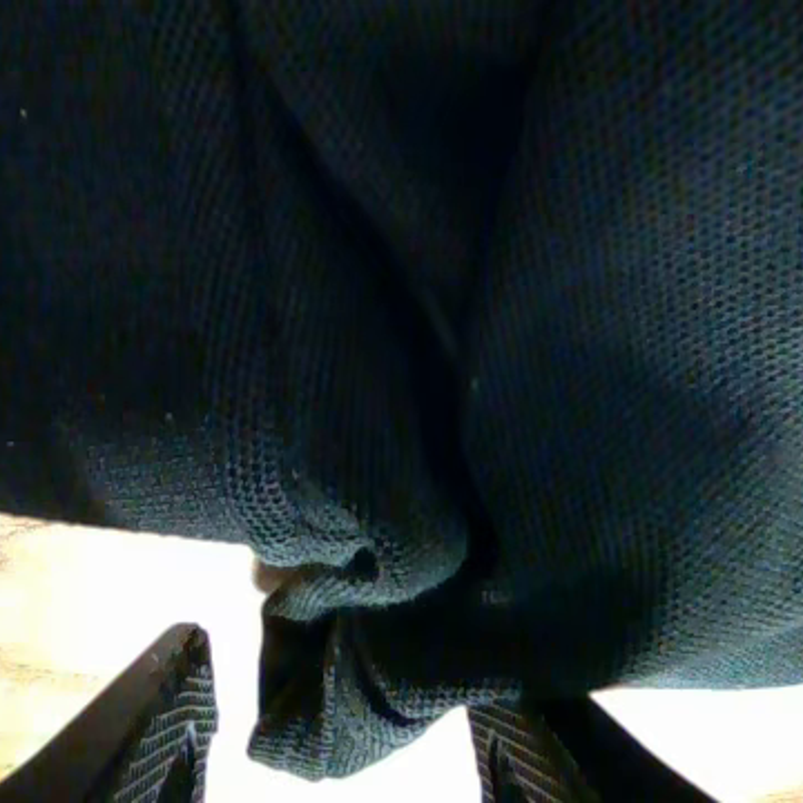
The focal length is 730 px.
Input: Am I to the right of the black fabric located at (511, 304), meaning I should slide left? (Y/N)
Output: N
